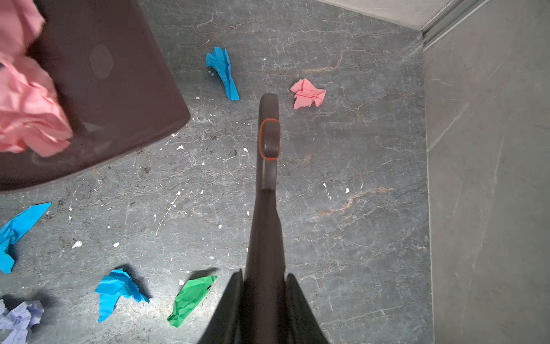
Prompt: Depth of the spot at pixel (461, 129) from the viewer?
1) 770mm
2) 214mm
3) 1461mm
4) 406mm
Response: 4)

Prompt: what is distance of the spot at pixel (490, 161) to the camera
1) 198mm
2) 110mm
3) 355mm
4) 61mm
Response: 3)

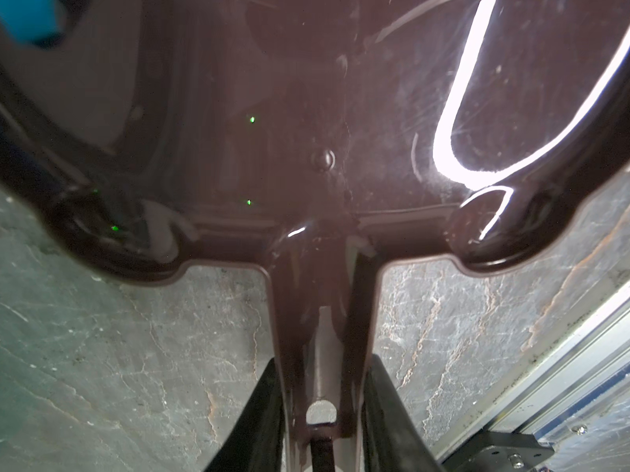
Prompt: Depth of the spot at pixel (117, 408) from the viewer?
1) 178mm
2) 832mm
3) 497mm
4) 297mm
Response: 1)

Prompt: what is distance of the spot at pixel (407, 396) to the camera
1) 83mm
2) 181mm
Response: 2)

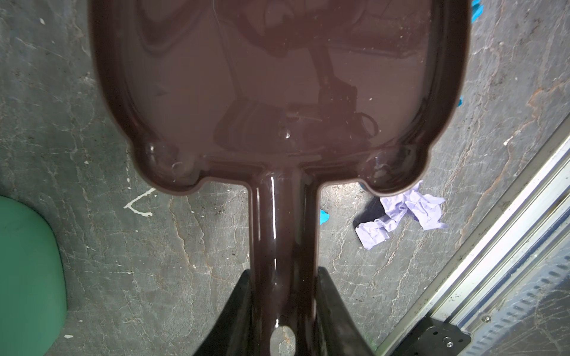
Prompt: Depth of the spot at pixel (487, 258) from the viewer?
1) 155mm
2) 221mm
Response: 2)

Prompt: what is distance of the spot at pixel (103, 302) to the camera
1) 225mm
2) 321mm
Response: 1)

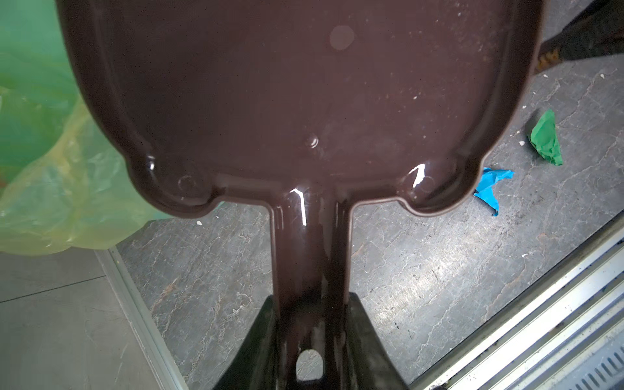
Prompt: Depth of the spot at pixel (55, 168) from the viewer?
1) 200mm
2) 64mm
3) 113mm
Response: 3)

Prompt: what is distance of the spot at pixel (261, 280) to the camera
1) 118mm
2) 68mm
3) 205mm
4) 356mm
Response: 4)

